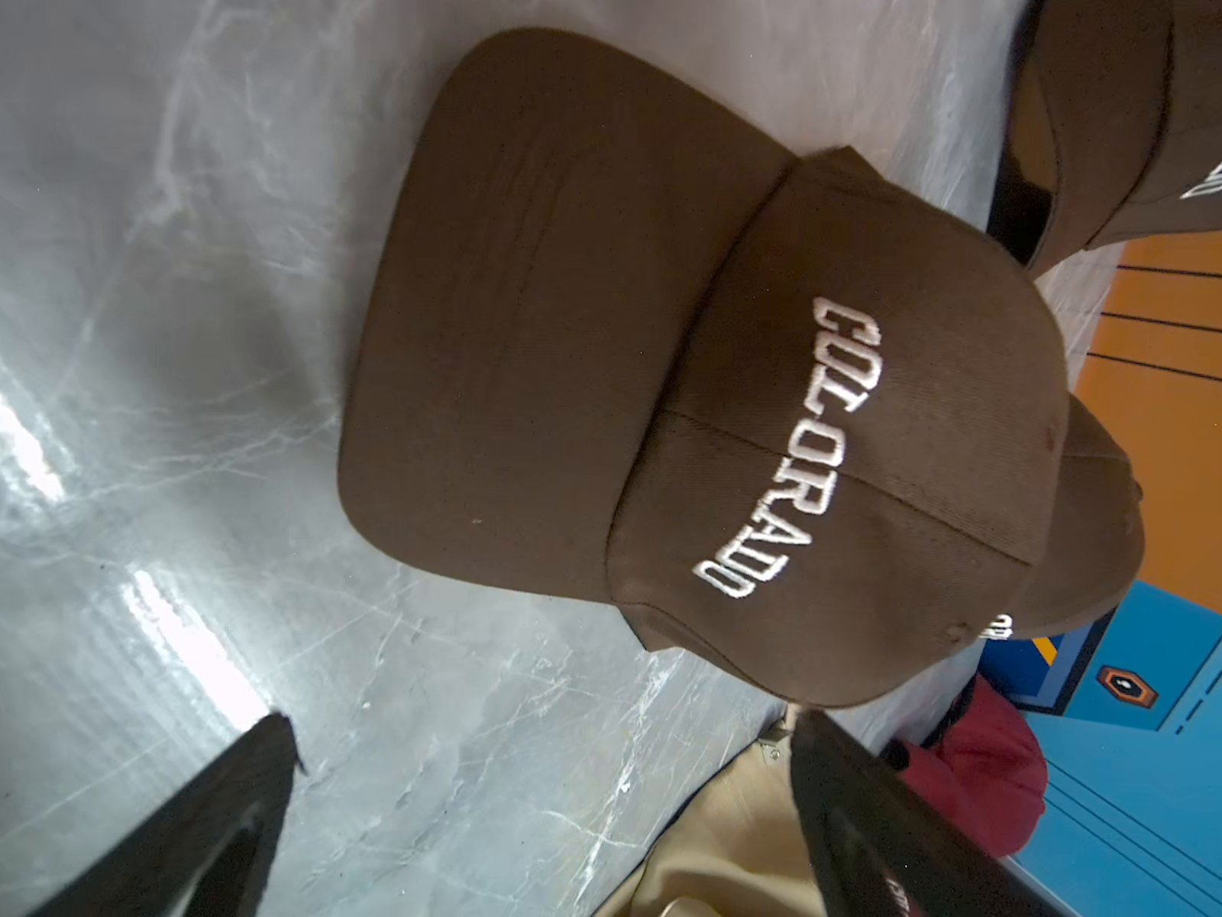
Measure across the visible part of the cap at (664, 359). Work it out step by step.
Real size ≈ 18.4 cm
Edge pixels: (381, 259), (1054, 498)
Apparent size = sqrt((1054 - 381)^2 + (498 - 259)^2) = 714 px
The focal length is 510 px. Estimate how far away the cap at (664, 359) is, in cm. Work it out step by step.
Depth = focal length * real size / apparent size = 510 * 18.4 / 714 = 13.1 cm
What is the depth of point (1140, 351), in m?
0.430
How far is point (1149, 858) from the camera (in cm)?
61.4
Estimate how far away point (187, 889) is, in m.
0.065
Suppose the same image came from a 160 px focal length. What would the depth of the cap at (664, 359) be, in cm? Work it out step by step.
Depth = focal length * real size / apparent size = 160 * 18.4 / 714 = 4.1 cm
